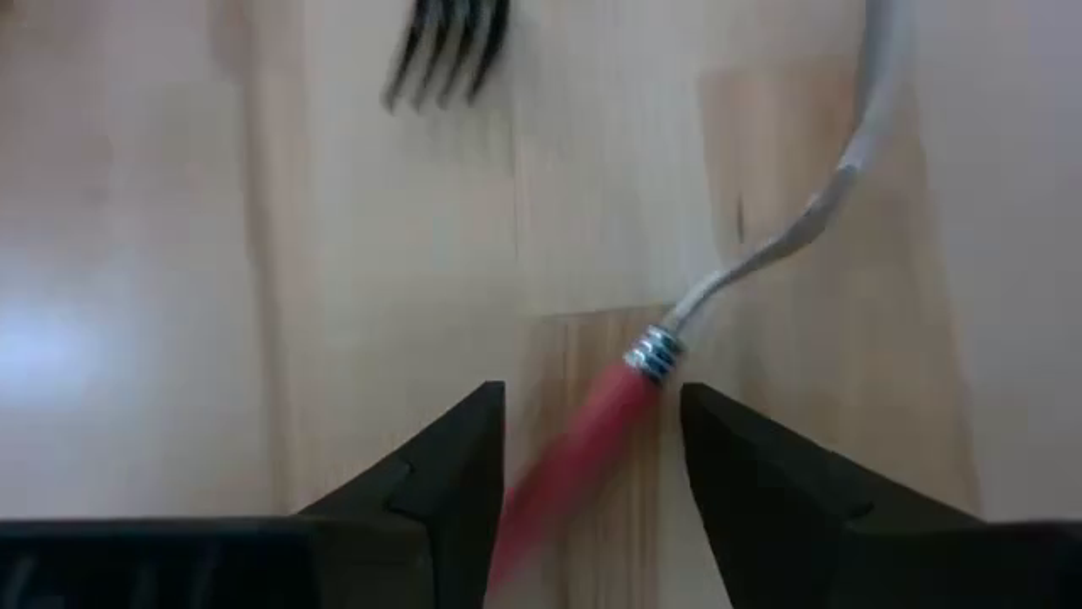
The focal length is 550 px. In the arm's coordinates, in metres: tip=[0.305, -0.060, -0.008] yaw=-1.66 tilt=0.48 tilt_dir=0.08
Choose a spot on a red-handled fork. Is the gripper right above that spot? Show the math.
Red-handled fork: at (584, 449)
Spot straight below the gripper: (596, 405)
Offset right in the picture: about -0.003 m
Offset up in the picture: about -0.008 m
Picture right, in the arm's axes = (cos(yaw), sin(yaw)) = (cos(-1.66), sin(-1.66)) = (-0.089, -0.996)
Picture up, in the arm's axes = (-sin(yaw), cos(yaw)) = (0.996, -0.089)
Move = offset right * picture right + offset up * picture up = -0.003 * (-0.089, -0.996) + (-0.008) * (0.996, -0.089) = (-0.008, 0.004) m
Target = tip + move = (0.305, -0.060) + (-0.008, 0.004) = (0.297, -0.056) m
Distance to move = sqrt((-0.008)^2 + 0.004^2) = 0.009 m
Lined up (within 0.02 m)? 0.009 < 0.02, so yes
